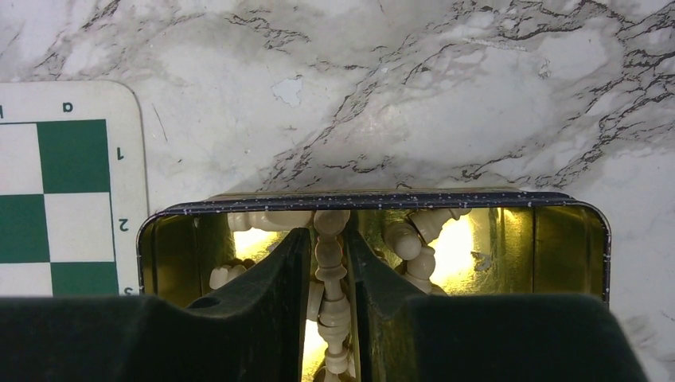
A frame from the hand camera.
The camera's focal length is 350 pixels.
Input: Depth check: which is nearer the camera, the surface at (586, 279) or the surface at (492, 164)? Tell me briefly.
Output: The surface at (586, 279) is the nearer one.
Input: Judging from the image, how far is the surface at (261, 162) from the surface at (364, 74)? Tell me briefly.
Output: I get 2.7 inches.
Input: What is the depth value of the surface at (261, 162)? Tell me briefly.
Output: It's about 6.9 inches away.
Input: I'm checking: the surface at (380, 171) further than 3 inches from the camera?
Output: yes
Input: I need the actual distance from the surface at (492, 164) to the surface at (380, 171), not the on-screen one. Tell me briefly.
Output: It's about 2.2 inches.
